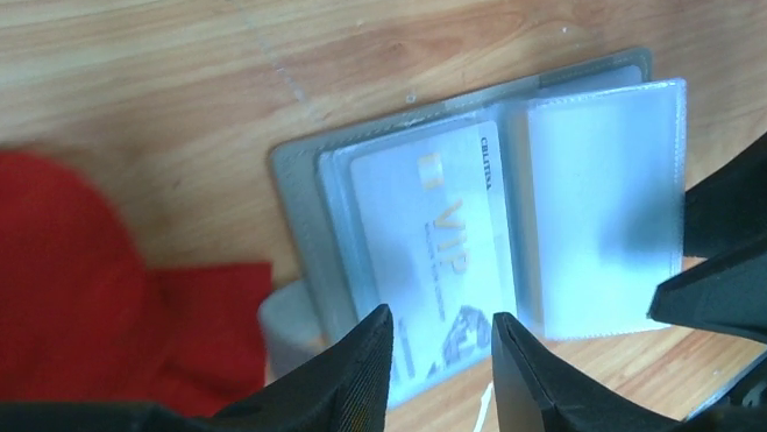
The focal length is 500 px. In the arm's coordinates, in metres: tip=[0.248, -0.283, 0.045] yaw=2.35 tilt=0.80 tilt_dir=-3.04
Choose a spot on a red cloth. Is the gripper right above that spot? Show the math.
Red cloth: pixel (47, 276)
Spot straight below the gripper: (404, 295)
Error right in the picture ≈ -0.091 m
Error up in the picture ≈ 0.026 m
Picture right, in the arm's axes = (cos(yaw), sin(yaw)) = (cos(2.35), sin(2.35)) = (-0.703, 0.711)
Picture up, in the arm's axes = (-sin(yaw), cos(yaw)) = (-0.711, -0.703)
Move = error right × picture right + error up × picture up = -0.091 × (-0.703, 0.711) + 0.026 × (-0.711, -0.703) = (0.045, -0.083) m
Goal = tip + move = (0.248, -0.283) + (0.045, -0.083) = (0.293, -0.366) m
Length of the move = √(0.045² + (-0.083)²) = 0.094 m
Lined up (within 0.02 m)? 0.094 ≥ 0.02, so no
